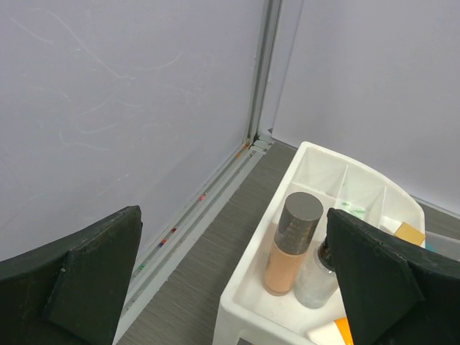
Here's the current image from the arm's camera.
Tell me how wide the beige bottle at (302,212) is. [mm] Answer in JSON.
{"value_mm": 28}
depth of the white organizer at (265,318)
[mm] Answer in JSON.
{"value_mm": 236}
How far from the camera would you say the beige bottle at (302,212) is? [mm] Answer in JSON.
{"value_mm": 239}
